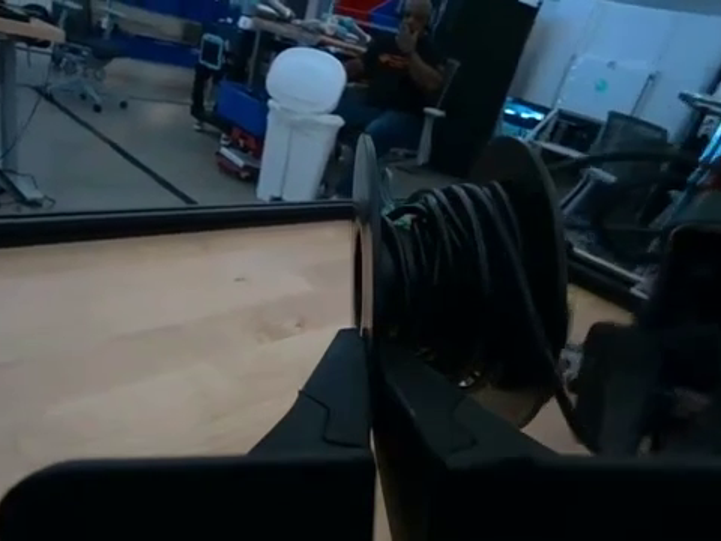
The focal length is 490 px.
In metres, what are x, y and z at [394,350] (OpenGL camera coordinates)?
(0.006, -0.016, -0.096)

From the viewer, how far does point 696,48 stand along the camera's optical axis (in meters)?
3.372

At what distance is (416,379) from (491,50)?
12.676 ft

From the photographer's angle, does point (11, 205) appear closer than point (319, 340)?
No

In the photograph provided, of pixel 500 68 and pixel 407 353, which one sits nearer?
pixel 407 353

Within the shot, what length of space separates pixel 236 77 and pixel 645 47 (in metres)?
2.942

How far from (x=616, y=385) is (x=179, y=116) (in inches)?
191.59

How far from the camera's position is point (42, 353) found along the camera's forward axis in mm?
248

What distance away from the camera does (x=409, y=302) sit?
0.409 ft

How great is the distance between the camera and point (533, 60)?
156.53 inches

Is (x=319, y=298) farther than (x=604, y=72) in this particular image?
No

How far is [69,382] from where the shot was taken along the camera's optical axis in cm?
23.6

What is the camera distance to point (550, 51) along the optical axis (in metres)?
3.906

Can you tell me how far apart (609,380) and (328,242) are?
1.135ft

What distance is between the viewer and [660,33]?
3.496m

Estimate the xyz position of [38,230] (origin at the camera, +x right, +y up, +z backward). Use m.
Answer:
(-0.237, 0.029, -0.341)

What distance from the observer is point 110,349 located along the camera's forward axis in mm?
267
